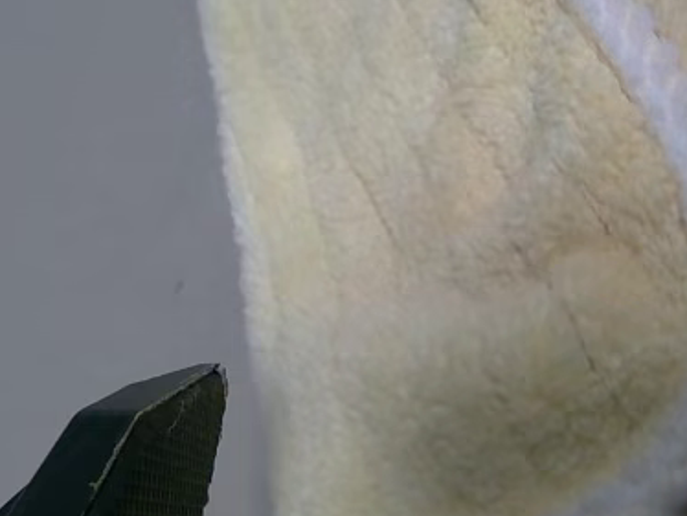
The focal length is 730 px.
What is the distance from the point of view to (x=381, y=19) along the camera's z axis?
0.132 metres

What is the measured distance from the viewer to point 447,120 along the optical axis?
114mm

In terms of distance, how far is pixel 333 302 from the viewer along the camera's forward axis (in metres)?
0.124

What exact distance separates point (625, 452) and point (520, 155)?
0.042 m

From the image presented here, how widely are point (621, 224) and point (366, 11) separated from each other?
6.9cm

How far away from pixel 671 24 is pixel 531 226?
0.113 feet

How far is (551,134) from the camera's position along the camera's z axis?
9.6cm

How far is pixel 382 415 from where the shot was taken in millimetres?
101

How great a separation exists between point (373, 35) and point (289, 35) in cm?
2.6

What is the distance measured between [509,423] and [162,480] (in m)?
0.041

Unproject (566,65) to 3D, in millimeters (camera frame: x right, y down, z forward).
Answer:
(30, -26, 99)

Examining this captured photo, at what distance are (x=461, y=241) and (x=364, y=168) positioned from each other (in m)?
0.031

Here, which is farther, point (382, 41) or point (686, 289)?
point (382, 41)

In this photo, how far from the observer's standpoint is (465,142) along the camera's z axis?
109 mm

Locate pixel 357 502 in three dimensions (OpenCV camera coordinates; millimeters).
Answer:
(2, 35, 101)

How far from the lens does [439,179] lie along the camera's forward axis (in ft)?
0.367

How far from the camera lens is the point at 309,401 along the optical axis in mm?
118

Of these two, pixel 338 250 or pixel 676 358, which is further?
pixel 338 250

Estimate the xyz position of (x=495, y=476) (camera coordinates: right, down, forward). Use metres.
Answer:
(0.019, 0.027, 0.088)

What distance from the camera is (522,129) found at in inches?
3.97
